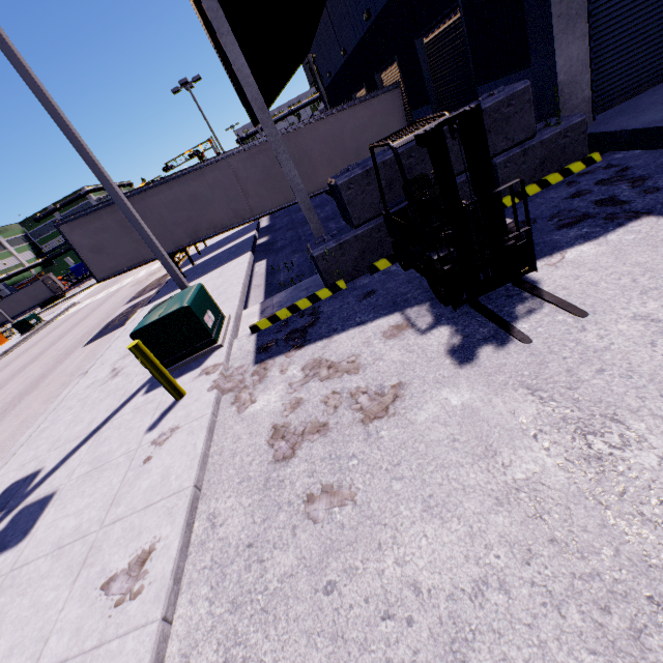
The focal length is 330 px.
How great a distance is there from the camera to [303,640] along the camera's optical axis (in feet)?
7.39

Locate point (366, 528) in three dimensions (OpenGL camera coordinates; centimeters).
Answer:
(28, -159, -268)

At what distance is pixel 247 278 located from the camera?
1094cm

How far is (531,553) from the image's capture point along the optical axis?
6.89 feet

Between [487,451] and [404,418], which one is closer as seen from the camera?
[487,451]

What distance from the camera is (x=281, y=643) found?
2.29 m

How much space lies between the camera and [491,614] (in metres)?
1.96

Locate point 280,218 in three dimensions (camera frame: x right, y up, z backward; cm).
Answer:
(-343, 760, -2220)

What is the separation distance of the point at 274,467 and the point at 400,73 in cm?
1539

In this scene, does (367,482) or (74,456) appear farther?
(74,456)

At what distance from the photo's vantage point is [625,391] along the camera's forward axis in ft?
8.76

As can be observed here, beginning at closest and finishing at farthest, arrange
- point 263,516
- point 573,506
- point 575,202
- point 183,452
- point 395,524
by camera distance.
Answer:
point 573,506 < point 395,524 < point 263,516 < point 183,452 < point 575,202

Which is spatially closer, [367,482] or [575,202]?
[367,482]

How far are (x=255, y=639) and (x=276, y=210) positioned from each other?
14.7m

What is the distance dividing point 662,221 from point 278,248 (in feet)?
41.6

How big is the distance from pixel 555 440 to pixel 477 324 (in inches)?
70.1

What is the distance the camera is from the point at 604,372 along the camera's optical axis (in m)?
2.88

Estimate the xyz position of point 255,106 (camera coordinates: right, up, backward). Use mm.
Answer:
(-1448, 4285, -6305)

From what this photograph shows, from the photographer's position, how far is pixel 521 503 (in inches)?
92.4

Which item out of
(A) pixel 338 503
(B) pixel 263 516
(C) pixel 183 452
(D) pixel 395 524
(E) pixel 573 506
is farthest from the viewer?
(C) pixel 183 452

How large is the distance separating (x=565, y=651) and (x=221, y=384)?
4983mm

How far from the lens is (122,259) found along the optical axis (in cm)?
1470

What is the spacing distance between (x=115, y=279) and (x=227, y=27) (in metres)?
38.2
